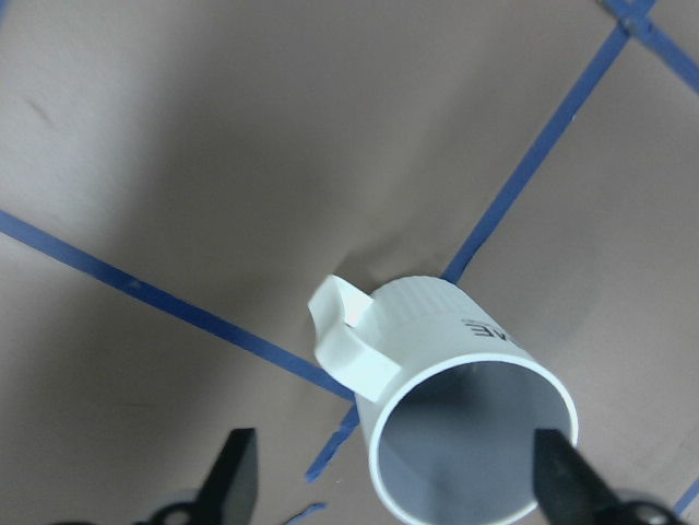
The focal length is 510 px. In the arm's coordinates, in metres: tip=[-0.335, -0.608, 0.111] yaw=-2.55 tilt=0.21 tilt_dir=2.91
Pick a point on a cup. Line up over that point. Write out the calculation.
Cup: at (474, 434)
Where the gripper would land: (378, 407)
Gap right in the image ~ 0.057 m
Gap up in the image ~ -0.050 m
Image right, in the arm's axes = (cos(yaw), sin(yaw)) = (cos(-2.55), sin(-2.55)) = (-0.830, -0.558)
Image up, in the arm's axes = (-sin(yaw), cos(yaw)) = (0.558, -0.830)
Move = gap right * image right + gap up * image up = 0.057 * (-0.830, -0.558) + (-0.050) * (0.558, -0.830) = (-0.075, 0.010) m
New position = tip + move = (-0.335, -0.608) + (-0.075, 0.010) = (-0.410, -0.598) m
Distance to move = sqrt((-0.075)**2 + 0.010**2) = 0.076 m
Already lined up (within 0.02 m)? 0.076 >= 0.02, so no
